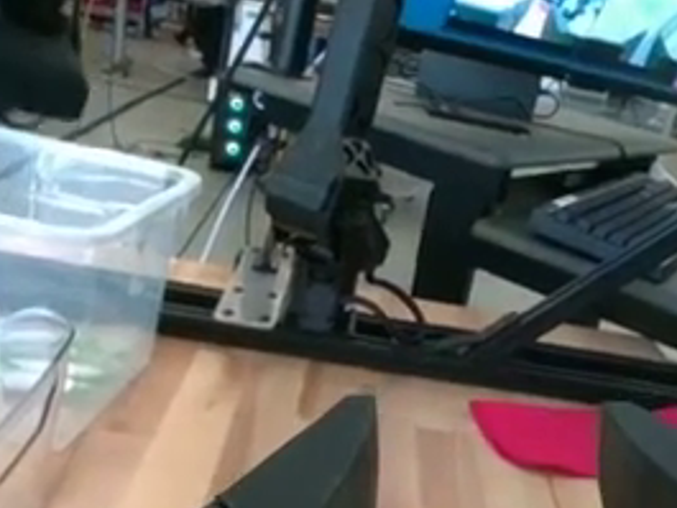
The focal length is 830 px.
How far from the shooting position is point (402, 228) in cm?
100.6

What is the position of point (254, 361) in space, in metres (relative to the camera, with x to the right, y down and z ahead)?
(-0.066, 0.086, 0.667)

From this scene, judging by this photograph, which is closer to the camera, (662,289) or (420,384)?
(420,384)

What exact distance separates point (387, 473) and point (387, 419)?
2.75 inches

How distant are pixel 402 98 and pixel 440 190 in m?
0.234

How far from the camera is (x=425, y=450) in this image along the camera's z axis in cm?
57.8

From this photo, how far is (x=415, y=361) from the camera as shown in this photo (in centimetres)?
68.6

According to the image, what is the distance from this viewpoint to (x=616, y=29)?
1.095 meters

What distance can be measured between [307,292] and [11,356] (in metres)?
0.246

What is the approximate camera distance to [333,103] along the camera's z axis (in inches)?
24.98

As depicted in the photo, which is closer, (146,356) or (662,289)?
(146,356)

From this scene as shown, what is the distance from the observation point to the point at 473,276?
3.254 feet

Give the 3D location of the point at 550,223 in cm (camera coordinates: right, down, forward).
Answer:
(23.1, -3.3, 88.5)

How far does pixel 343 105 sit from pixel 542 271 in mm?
354

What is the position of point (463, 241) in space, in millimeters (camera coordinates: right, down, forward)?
(149, -15, 972)

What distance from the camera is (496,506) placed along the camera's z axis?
0.525 metres

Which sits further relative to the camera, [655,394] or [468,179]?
[468,179]

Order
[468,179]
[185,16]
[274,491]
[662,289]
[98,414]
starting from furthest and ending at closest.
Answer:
[185,16] > [468,179] > [662,289] > [98,414] > [274,491]

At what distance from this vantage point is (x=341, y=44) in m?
0.628

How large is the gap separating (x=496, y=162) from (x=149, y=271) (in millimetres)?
495

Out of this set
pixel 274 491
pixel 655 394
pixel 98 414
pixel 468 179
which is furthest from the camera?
pixel 468 179

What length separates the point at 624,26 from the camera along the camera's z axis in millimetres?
1099

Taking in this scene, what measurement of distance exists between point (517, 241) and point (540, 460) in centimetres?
37.0
